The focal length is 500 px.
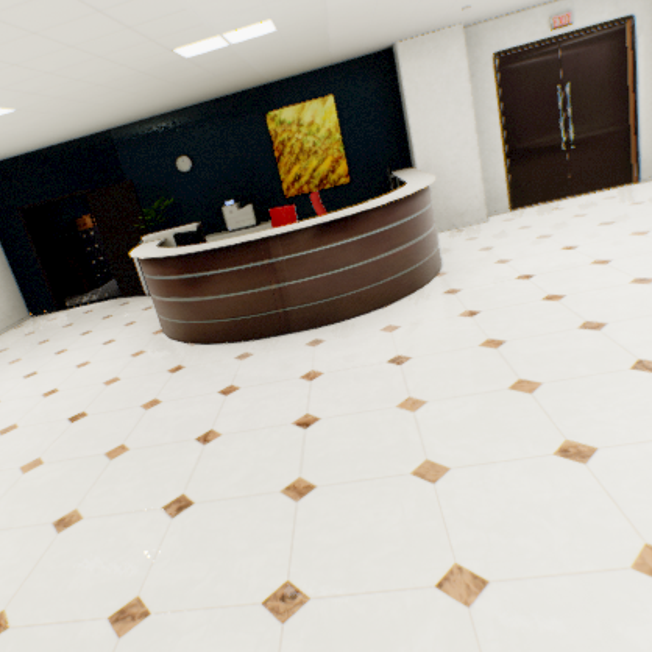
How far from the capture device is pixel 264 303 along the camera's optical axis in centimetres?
531

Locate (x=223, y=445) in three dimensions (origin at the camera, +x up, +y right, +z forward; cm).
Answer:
(-85, -74, 353)

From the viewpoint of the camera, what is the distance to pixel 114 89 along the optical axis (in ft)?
18.1

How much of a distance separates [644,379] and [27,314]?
10234 millimetres

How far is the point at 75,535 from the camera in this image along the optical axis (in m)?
2.90

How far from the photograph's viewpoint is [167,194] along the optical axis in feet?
28.9

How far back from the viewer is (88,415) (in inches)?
177

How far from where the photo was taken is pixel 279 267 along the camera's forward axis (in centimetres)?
517

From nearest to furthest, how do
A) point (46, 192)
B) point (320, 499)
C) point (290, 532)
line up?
point (290, 532) < point (320, 499) < point (46, 192)

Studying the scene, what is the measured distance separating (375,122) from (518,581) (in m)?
7.67

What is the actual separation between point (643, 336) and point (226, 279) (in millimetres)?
3675

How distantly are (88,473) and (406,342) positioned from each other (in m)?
2.82

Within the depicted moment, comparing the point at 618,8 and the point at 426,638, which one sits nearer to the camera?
the point at 426,638

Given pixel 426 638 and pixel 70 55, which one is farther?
pixel 70 55

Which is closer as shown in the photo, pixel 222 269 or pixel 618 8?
pixel 222 269

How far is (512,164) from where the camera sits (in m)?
8.68

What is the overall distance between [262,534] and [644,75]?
907 centimetres

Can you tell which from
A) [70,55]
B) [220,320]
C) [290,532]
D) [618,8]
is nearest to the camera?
[290,532]

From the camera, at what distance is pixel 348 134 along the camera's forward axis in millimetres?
8447

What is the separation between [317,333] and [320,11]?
312cm

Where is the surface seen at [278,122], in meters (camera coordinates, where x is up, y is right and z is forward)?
(3.47, -0.84, 8.34)

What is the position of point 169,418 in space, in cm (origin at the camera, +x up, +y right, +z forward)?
(-77, -133, 410)

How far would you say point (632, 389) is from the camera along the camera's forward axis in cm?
321
